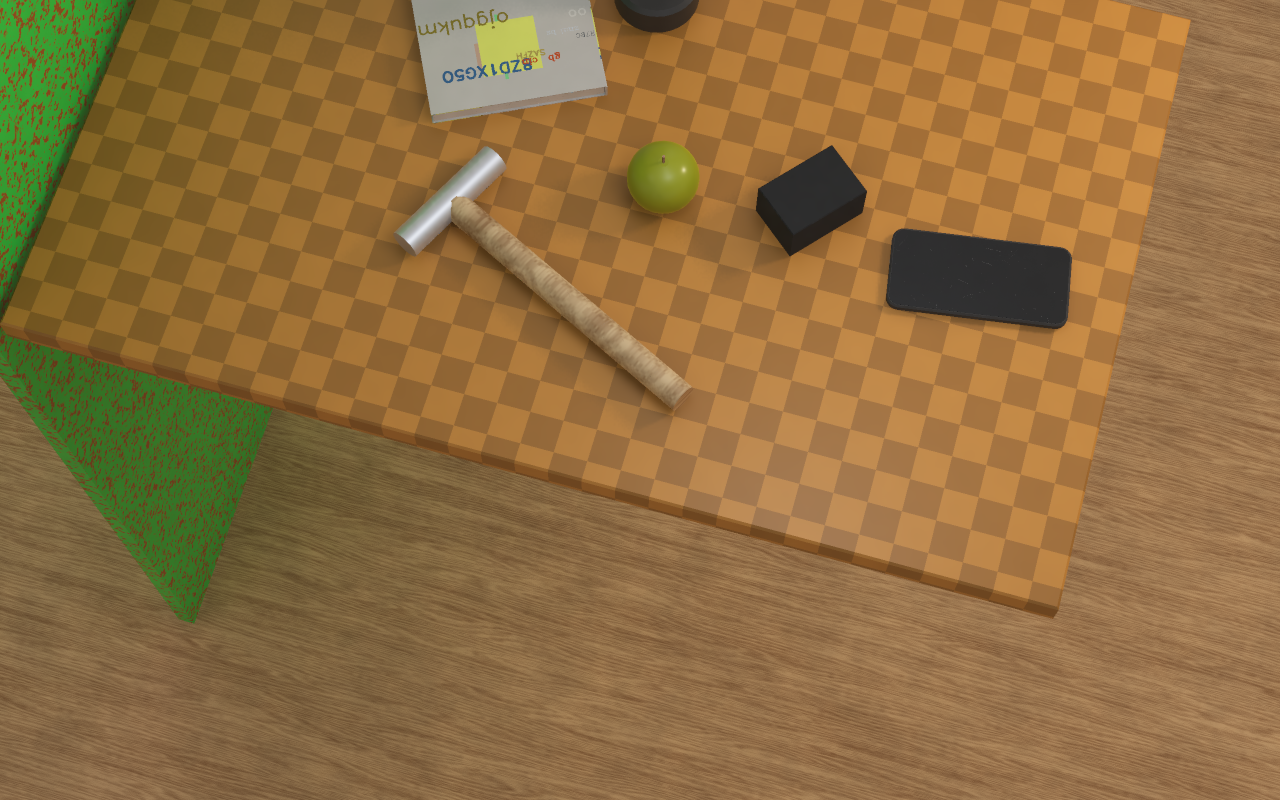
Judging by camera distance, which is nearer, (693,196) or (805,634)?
(693,196)

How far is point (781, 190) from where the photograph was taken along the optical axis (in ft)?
6.076

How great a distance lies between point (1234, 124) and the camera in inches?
117.03

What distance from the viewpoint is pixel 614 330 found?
5.993 ft

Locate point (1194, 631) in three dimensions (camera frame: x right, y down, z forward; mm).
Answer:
(680, 284, 2725)

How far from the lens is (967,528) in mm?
1793

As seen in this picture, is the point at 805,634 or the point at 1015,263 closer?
the point at 1015,263

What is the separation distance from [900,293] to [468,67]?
42.2 centimetres

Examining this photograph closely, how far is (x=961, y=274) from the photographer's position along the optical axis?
1863mm

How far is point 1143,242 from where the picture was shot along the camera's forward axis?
291.1 centimetres

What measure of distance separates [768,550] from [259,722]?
656mm

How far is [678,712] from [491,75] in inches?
40.39

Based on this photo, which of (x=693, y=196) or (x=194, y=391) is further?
(x=194, y=391)

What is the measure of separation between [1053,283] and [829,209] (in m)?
0.199

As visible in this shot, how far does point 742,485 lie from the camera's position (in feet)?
5.924

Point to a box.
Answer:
(810, 200)

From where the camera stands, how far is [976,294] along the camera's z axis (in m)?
1.857

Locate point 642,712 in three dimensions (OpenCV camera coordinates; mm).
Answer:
(3, 378, 2688)
